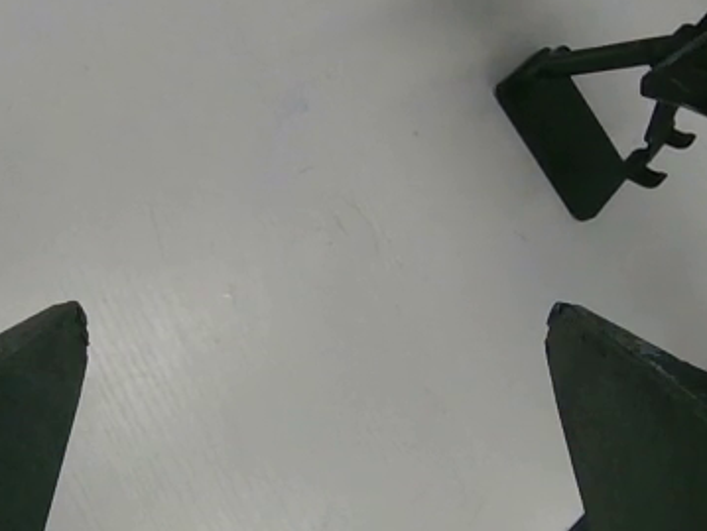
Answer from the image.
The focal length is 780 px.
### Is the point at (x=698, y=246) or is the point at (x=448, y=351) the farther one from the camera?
point at (x=698, y=246)

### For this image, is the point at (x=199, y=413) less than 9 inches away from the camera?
no

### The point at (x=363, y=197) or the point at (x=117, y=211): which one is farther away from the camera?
point at (x=363, y=197)

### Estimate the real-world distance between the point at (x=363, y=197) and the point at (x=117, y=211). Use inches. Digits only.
5.7

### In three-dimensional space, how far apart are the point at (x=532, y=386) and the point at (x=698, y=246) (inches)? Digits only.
8.7

